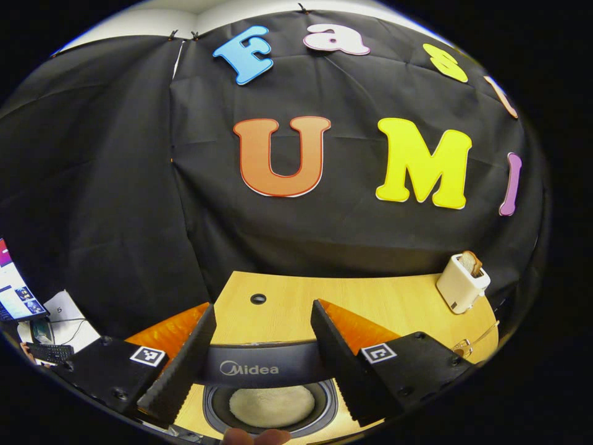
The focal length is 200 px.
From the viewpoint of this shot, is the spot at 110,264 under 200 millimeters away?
No
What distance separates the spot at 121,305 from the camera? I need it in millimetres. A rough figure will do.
492 millimeters
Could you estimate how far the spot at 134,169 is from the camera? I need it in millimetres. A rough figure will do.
489 millimeters
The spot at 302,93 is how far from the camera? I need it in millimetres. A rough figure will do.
497 millimeters
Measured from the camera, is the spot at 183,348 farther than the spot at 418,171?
No
